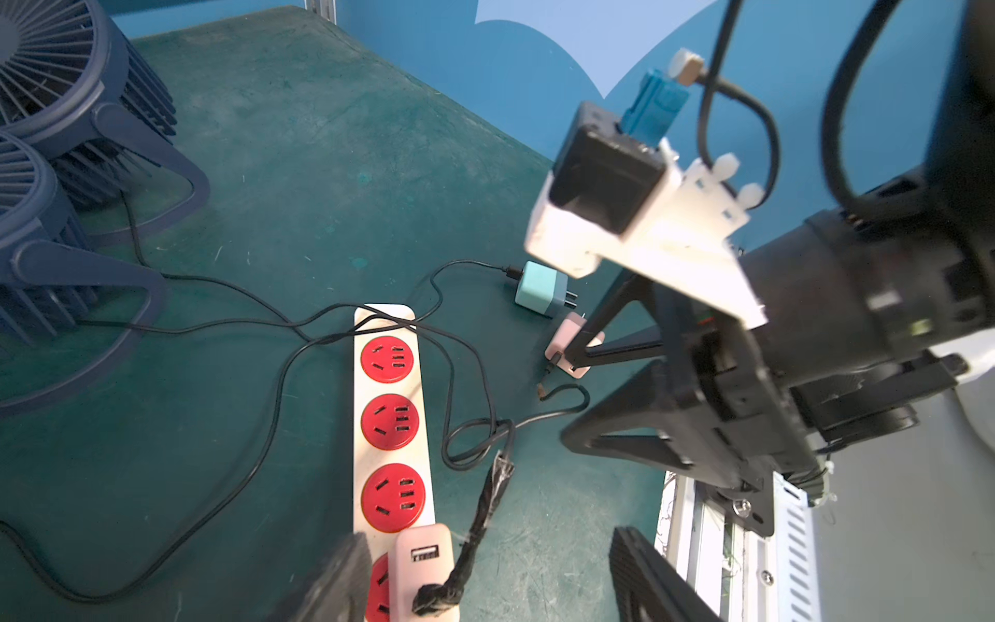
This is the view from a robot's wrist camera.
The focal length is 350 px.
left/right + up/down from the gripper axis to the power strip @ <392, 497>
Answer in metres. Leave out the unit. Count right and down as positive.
(-0.058, 0.084)

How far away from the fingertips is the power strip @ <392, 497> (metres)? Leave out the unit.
0.128

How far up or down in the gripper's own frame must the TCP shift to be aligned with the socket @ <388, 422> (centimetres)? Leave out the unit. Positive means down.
6.3

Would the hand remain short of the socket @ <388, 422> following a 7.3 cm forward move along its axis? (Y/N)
Y

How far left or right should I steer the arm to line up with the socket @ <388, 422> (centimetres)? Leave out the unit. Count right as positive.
-6.6

